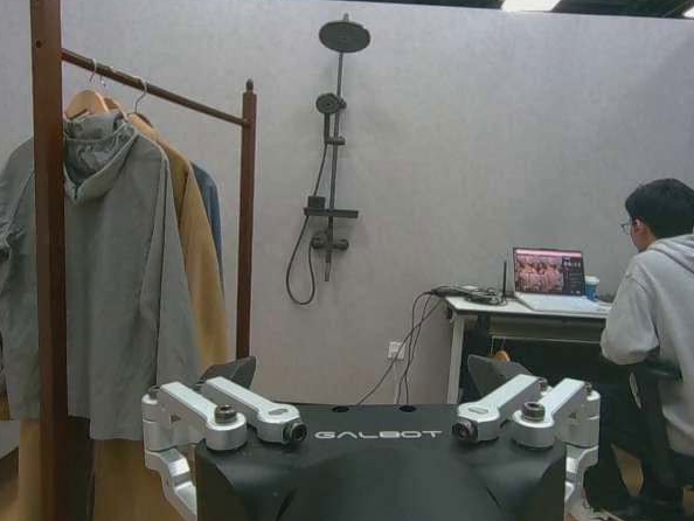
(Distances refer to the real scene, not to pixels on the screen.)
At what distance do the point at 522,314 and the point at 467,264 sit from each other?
549 mm

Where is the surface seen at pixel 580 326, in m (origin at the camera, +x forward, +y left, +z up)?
(2.061, -1.034, -0.294)

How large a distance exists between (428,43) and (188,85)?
1248mm

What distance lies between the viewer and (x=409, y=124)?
2.393 m

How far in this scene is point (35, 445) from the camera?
1.098 m

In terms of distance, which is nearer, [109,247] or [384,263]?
[109,247]

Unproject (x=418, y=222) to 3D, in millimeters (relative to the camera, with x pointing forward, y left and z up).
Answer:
(2446, -377, 200)

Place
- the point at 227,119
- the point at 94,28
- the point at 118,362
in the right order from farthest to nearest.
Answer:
the point at 94,28
the point at 227,119
the point at 118,362

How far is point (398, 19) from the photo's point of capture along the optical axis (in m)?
2.337

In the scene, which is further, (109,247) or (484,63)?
(484,63)

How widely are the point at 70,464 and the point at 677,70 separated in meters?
3.047

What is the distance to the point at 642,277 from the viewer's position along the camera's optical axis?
4.638ft

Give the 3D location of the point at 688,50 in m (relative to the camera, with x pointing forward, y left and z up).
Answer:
(2.357, -1.731, 1.063)

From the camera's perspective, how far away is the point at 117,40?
2.340m

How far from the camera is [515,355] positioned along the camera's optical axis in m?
2.002

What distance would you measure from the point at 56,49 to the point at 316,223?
5.207ft

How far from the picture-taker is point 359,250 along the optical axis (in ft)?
8.068

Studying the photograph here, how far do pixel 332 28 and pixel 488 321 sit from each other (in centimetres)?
143.7

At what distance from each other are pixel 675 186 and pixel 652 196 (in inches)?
2.71

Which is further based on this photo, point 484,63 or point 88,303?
point 484,63

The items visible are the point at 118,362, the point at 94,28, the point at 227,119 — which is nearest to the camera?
the point at 118,362

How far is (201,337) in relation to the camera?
1.023m

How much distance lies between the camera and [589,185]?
242.9 centimetres
